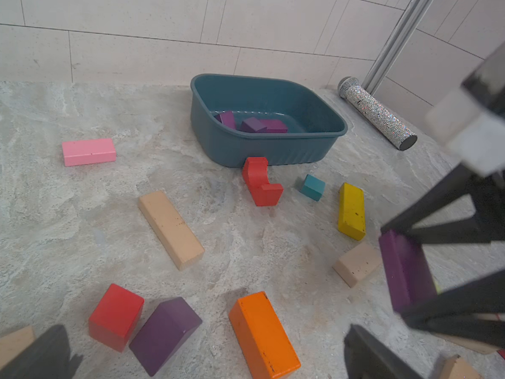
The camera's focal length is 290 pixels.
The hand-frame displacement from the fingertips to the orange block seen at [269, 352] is 4.4 centimetres right, 13.2 centimetres down and 7.3 centimetres forward.
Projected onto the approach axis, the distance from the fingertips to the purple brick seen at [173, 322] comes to 8.1 centimetres.
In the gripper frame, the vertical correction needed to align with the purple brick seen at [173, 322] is 11.0 centimetres down.
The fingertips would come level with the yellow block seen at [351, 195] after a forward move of 28.2 centimetres.
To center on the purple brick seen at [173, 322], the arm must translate left.
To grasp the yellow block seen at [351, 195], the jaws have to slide right.
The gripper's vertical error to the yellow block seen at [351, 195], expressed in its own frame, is 13.1 centimetres down.
